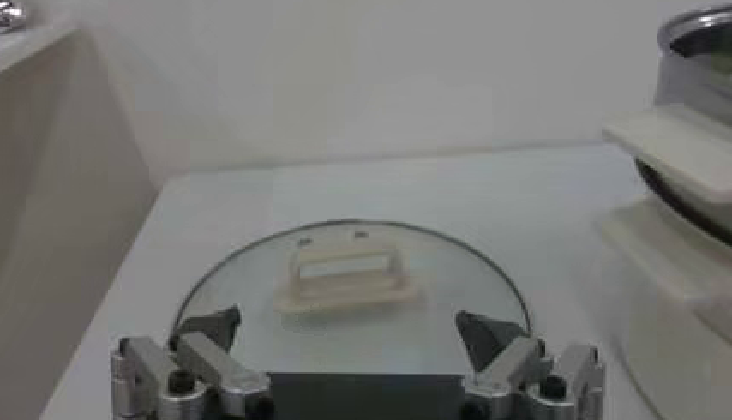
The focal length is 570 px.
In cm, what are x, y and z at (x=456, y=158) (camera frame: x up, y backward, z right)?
(6.4, -70.1, 11.1)

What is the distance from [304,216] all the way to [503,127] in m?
0.282

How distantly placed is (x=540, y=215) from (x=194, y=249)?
35.0 centimetres

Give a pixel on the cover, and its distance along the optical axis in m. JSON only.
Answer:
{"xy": [354, 294], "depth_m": 0.429}

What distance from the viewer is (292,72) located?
2.150ft

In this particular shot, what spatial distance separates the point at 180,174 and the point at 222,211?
0.437 feet

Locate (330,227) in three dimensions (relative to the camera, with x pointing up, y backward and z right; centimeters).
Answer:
(-1.7, -57.0, -3.7)

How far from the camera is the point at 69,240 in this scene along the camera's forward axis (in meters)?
0.753

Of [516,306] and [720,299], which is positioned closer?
[720,299]

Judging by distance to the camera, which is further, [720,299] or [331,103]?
[331,103]

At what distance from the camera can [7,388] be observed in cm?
88.0

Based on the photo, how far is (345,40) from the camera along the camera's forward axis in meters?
0.641

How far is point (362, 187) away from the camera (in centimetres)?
64.8

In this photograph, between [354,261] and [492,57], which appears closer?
[354,261]

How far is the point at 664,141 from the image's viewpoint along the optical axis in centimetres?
26.5

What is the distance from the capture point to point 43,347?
84.2 cm

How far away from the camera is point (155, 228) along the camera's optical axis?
1.934ft
